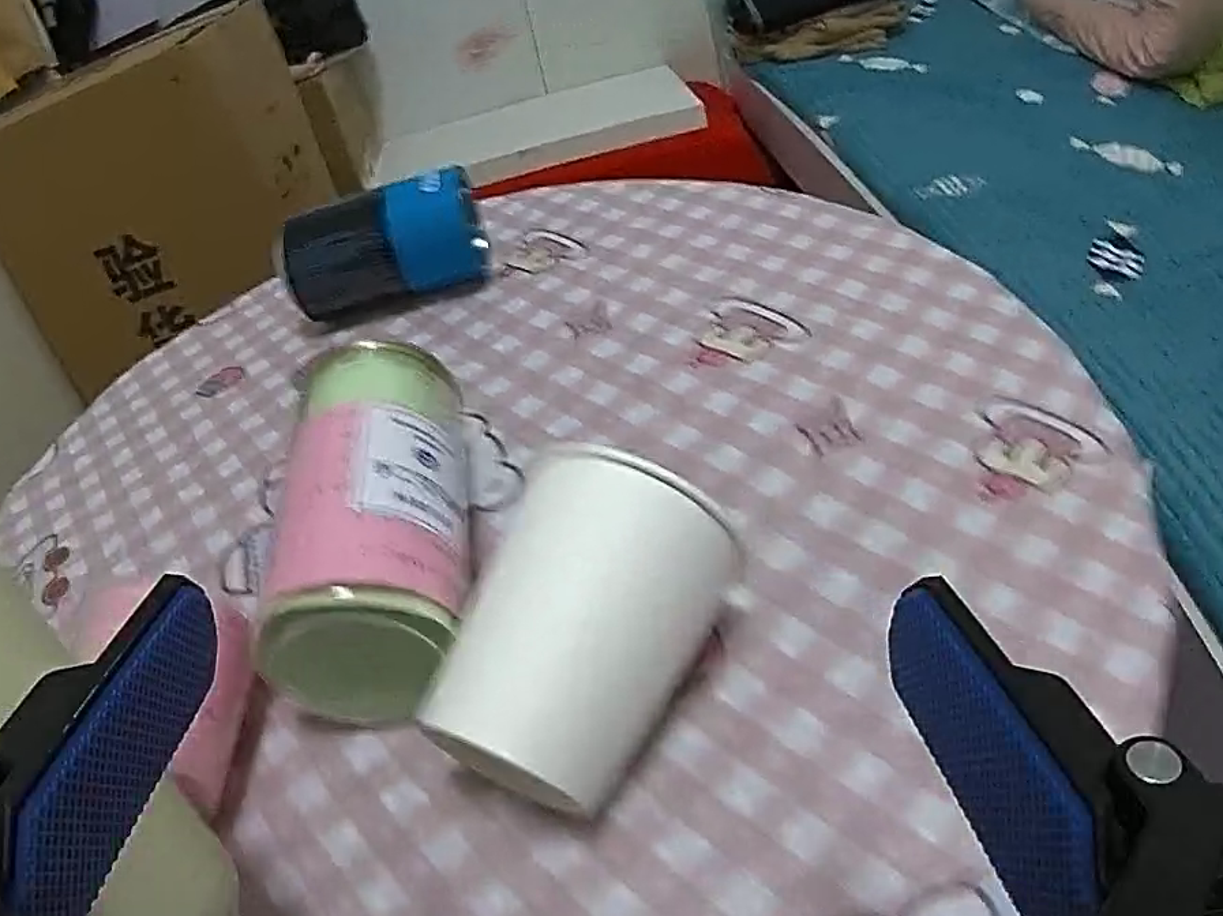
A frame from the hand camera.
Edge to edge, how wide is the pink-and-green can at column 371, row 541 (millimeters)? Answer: Looks like 63 mm.
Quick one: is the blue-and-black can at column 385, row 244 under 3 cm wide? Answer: No
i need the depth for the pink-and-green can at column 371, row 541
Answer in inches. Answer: Roughly 9.4 in.
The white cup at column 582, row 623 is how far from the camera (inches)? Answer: Depth: 8.1 in.
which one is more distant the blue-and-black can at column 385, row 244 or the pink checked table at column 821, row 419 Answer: The blue-and-black can is farther.
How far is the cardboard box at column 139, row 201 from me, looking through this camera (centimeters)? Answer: I'd estimate 103.9 cm.
